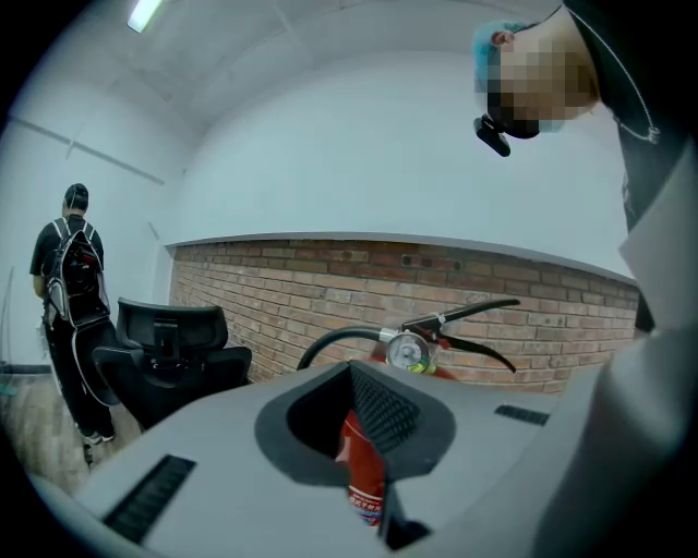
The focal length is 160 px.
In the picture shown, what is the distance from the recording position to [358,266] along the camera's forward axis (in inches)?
26.81

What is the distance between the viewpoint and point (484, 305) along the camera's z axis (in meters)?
0.12

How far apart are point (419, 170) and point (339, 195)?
0.30 metres

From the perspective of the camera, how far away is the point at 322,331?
696 mm

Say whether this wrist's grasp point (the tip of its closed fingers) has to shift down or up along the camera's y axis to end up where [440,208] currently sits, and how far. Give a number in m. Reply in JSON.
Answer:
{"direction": "up", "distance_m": 0.280}

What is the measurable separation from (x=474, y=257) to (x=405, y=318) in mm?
364

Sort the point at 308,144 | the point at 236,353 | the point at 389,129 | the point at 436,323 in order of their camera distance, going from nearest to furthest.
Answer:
the point at 436,323, the point at 236,353, the point at 389,129, the point at 308,144

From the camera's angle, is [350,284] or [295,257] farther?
[295,257]

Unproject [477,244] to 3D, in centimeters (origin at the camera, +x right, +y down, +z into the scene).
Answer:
(42.2, -11.5, 44.9)

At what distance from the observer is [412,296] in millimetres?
601

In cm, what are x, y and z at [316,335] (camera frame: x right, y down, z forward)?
(-13.5, 24.6, 70.2)

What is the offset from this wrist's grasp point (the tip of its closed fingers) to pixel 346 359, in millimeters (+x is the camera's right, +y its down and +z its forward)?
(-13, 280, 539)

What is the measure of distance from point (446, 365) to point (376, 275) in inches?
17.67

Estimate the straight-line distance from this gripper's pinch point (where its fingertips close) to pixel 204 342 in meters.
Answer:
0.52

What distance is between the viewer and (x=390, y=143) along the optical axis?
0.52m

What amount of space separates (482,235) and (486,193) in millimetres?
157

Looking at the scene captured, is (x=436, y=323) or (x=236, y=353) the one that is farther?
(x=236, y=353)

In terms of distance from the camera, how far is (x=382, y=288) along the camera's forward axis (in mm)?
641

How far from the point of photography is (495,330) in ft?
1.59

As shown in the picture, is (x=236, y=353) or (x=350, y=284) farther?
(x=350, y=284)

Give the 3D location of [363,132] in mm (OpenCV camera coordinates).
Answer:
(69, -623, 556)

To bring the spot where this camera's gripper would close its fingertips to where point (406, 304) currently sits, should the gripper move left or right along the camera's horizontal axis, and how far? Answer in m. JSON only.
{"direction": "right", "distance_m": 0.217}

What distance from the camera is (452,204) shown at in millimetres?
449

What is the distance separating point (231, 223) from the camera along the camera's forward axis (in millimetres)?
761

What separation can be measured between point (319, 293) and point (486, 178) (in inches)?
31.27

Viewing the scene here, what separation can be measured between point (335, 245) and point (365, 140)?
47.1cm

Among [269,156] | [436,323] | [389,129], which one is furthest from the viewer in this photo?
[269,156]
